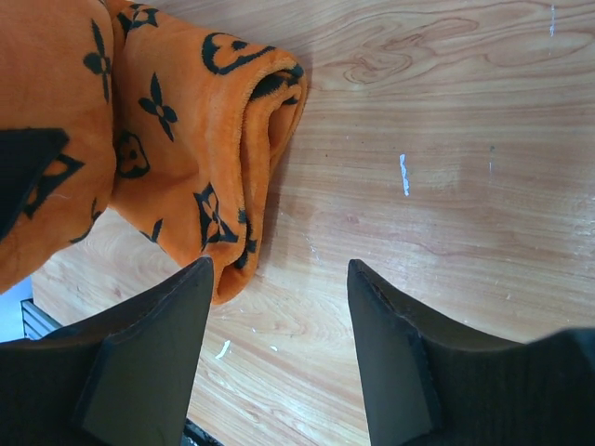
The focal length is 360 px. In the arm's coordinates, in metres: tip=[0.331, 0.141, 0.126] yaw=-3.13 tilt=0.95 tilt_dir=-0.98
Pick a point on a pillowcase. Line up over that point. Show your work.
Pillowcase: pixel (186, 139)
Where the gripper would land: (389, 234)
Offset right in the picture ≈ -0.141 m
Offset up in the picture ≈ 0.066 m
Picture right, in the arm's axes = (cos(yaw), sin(yaw)) = (cos(-3.13), sin(-3.13)) = (-1.000, -0.012)
Picture up, in the arm's axes = (-sin(yaw), cos(yaw)) = (0.012, -1.000)
Move = offset right × picture right + offset up × picture up = -0.141 × (-1.000, -0.012) + 0.066 × (0.012, -1.000) = (0.142, -0.064) m
Goal = tip + move = (0.331, 0.141) + (0.142, -0.064) = (0.473, 0.077) m
Distance to move = √(0.142² + (-0.064)²) = 0.156 m
Lined up already (within 0.02 m)? 0.156 ≥ 0.02, so no
